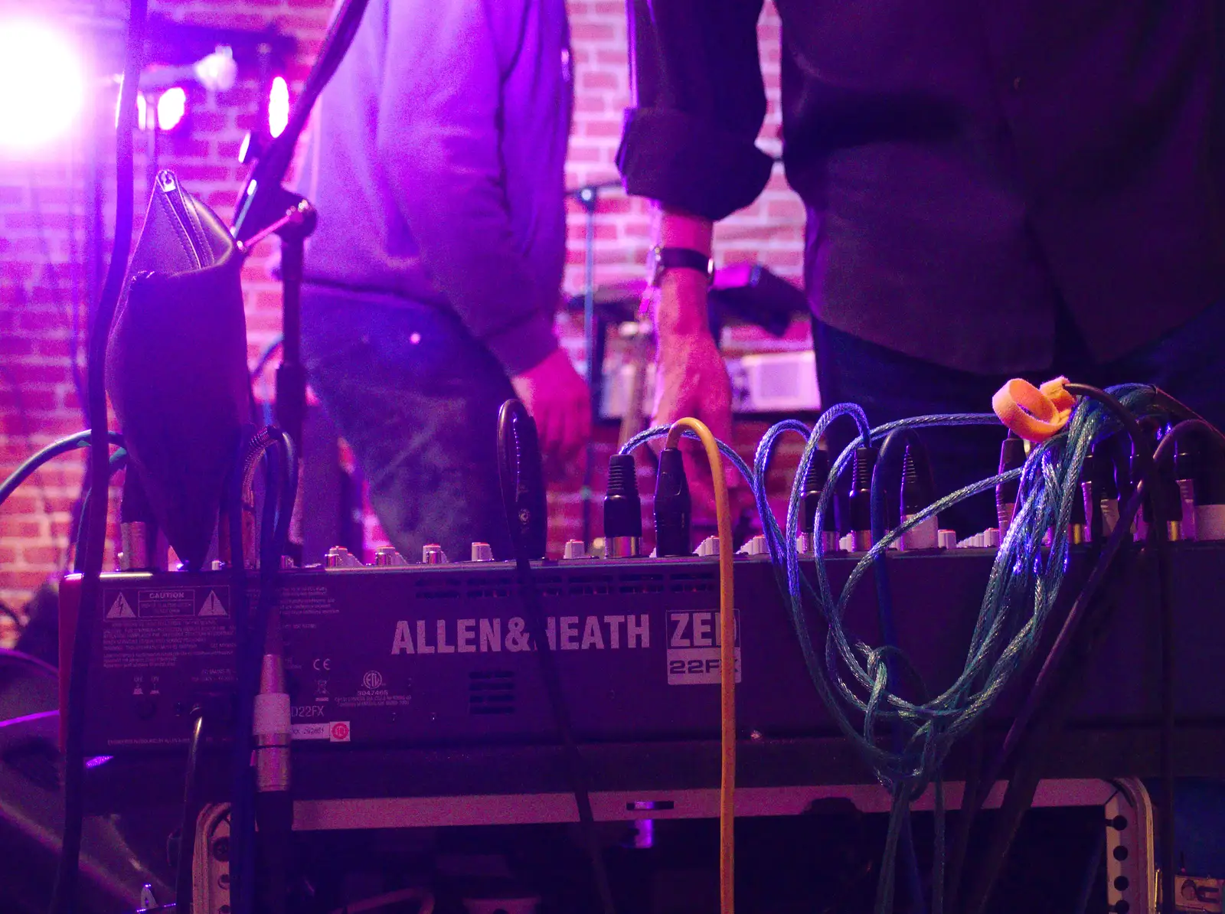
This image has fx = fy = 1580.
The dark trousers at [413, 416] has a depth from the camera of 1.58 meters.
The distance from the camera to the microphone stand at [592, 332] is 2.76 meters.
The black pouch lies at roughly 0.87 meters from the camera.
